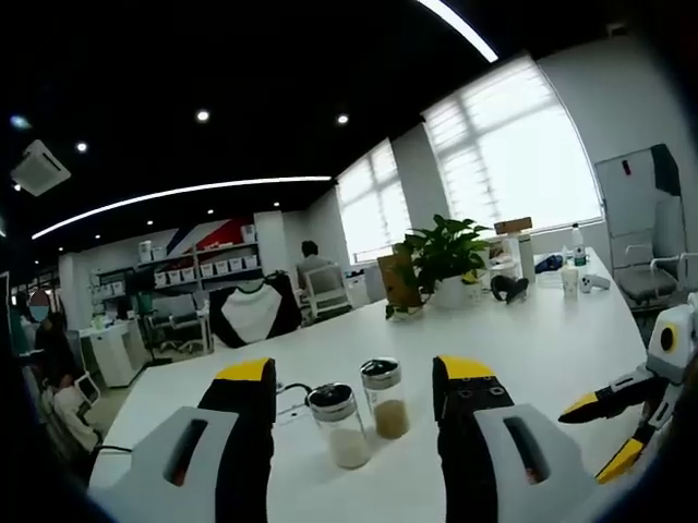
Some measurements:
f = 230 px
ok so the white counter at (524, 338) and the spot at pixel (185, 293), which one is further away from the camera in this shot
The spot at pixel (185, 293)
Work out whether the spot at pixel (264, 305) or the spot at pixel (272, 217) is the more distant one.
The spot at pixel (272, 217)
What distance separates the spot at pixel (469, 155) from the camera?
2.12 m
